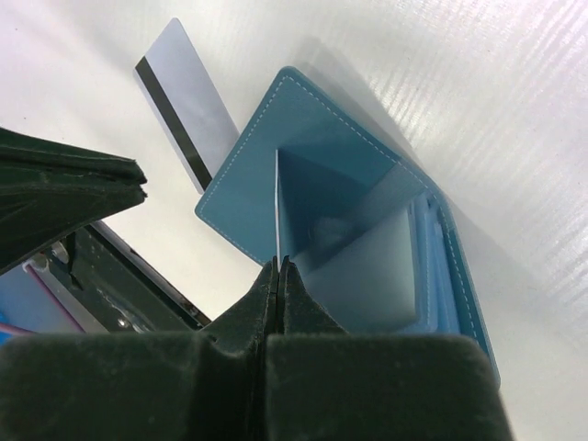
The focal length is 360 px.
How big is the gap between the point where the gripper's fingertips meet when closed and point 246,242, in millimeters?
55

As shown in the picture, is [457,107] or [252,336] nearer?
[252,336]

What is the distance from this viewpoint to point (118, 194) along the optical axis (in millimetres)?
139

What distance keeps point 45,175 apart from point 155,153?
0.12m

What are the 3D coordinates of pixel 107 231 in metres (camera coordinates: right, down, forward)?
(-0.169, 0.008, 0.320)

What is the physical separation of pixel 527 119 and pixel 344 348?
0.12 metres

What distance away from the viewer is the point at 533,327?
14.9cm

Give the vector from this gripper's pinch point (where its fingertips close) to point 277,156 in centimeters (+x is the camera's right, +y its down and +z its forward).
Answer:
(-0.3, -4.9, 1.1)

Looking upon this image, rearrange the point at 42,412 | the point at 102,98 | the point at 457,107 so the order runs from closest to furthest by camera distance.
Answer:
the point at 42,412
the point at 457,107
the point at 102,98

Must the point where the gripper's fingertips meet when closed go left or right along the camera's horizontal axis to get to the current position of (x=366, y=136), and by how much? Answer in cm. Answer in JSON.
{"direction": "right", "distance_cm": 3.4}

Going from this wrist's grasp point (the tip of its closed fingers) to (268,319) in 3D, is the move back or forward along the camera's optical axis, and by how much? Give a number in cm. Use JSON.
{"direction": "back", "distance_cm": 6.0}

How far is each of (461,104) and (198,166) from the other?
150 millimetres

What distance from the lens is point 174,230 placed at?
0.858ft

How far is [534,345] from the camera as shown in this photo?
15.2 centimetres

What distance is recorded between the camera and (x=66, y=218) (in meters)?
0.14

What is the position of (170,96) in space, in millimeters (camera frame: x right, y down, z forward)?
(-73, -74, 209)

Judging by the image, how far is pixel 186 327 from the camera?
31.0 centimetres

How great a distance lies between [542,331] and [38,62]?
36.1 cm

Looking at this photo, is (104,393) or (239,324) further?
(239,324)

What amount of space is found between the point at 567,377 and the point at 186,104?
0.23 m

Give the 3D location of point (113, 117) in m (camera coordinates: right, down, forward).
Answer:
(-0.126, -0.072, 0.246)

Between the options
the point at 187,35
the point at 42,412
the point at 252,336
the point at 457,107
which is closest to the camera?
the point at 42,412

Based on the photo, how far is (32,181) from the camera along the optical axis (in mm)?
115

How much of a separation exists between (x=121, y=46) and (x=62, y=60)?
71mm

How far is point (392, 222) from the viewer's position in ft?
0.50

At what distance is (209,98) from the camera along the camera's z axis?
0.19 metres

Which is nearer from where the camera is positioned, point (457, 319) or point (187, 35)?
point (457, 319)
